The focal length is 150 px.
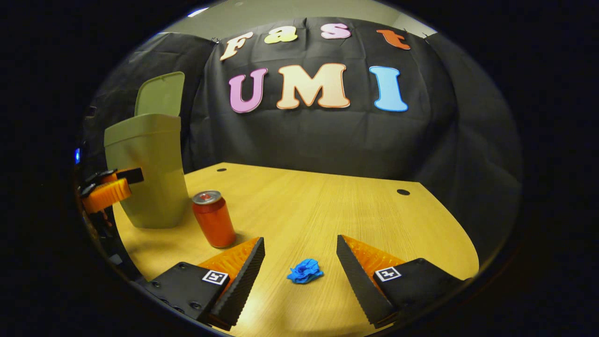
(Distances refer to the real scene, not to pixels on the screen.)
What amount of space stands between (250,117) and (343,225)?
77.1 cm

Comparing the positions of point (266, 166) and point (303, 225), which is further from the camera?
point (266, 166)

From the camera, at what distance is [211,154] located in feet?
3.24

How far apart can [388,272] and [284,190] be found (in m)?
0.43

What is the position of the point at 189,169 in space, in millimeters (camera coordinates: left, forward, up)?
(760, 932, 114)

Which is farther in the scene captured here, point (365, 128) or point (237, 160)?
point (237, 160)

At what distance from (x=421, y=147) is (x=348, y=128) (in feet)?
1.21

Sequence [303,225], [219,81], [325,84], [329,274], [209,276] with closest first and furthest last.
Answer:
[209,276]
[329,274]
[303,225]
[325,84]
[219,81]

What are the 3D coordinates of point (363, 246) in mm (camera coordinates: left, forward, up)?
(-61, 113, -63)

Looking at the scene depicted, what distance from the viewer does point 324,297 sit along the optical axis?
5.39 inches

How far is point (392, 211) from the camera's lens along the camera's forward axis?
33.5cm

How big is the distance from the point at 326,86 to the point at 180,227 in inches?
30.91

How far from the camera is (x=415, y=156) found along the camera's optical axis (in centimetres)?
53.1

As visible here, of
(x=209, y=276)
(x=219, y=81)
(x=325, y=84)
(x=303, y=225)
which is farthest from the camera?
(x=219, y=81)

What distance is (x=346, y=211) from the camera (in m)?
0.35

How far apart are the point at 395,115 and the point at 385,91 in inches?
5.34

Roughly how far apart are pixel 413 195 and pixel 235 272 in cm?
58.0

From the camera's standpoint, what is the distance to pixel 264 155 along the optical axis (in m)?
0.81

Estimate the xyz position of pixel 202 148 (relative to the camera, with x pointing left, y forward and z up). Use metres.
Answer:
(0.679, 0.984, 0.296)

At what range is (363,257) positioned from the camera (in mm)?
97

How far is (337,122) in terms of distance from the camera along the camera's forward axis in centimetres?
61.2

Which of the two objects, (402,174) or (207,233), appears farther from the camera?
(402,174)

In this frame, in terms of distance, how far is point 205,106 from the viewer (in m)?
0.86
